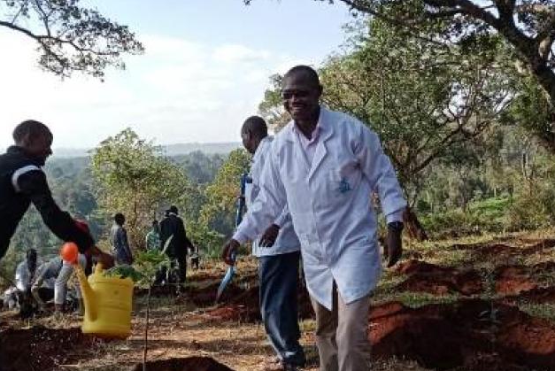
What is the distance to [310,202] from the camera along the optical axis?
327 cm

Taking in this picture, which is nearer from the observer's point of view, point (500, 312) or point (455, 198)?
point (500, 312)

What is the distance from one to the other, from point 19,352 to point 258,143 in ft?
8.65

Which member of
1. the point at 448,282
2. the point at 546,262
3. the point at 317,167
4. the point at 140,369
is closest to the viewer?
the point at 317,167

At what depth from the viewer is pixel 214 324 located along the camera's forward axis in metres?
7.17

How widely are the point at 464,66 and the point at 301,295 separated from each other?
29.4ft

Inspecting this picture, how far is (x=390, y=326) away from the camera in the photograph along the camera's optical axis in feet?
17.3

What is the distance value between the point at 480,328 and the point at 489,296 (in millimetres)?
1648

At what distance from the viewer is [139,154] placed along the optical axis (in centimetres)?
2764

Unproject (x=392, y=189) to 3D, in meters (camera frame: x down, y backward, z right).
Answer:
(0.02, -3.15, 0.51)

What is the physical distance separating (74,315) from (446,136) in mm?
14287

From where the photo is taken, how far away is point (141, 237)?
26.4m

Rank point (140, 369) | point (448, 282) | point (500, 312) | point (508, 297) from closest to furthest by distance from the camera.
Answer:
point (140, 369) → point (500, 312) → point (508, 297) → point (448, 282)

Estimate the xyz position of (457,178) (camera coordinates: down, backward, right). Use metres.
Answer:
(-0.50, -49.65, 12.61)

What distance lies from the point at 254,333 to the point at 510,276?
4.69m

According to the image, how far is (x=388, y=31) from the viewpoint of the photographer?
15.0m

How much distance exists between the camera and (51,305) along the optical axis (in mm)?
9793

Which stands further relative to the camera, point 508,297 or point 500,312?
point 508,297

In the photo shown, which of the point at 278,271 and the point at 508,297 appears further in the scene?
the point at 508,297

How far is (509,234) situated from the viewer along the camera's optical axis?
65.7 ft

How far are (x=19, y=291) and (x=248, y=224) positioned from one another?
657 centimetres

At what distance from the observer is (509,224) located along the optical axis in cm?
2277

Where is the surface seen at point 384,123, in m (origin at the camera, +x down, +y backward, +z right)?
(-1.58, -18.04, 2.74)
